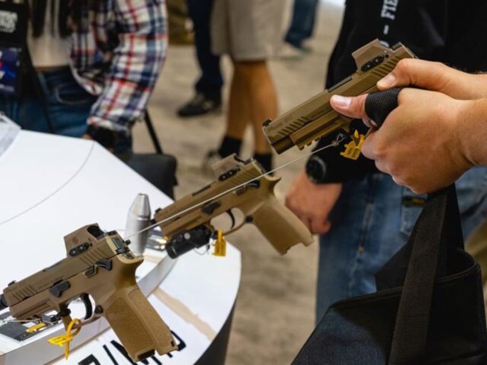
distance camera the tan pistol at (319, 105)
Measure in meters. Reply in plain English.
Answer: Approximately 1.082m.
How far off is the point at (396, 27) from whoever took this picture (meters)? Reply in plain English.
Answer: It's 1.246m away.
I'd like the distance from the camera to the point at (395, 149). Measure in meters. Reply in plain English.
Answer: Roughly 1.033m from the viewpoint.
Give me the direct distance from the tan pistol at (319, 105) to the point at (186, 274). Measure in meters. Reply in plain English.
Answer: roughly 0.311m
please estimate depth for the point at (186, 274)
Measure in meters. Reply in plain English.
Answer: Depth: 1.270m.
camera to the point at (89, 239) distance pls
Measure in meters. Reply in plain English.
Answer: 1.042m.
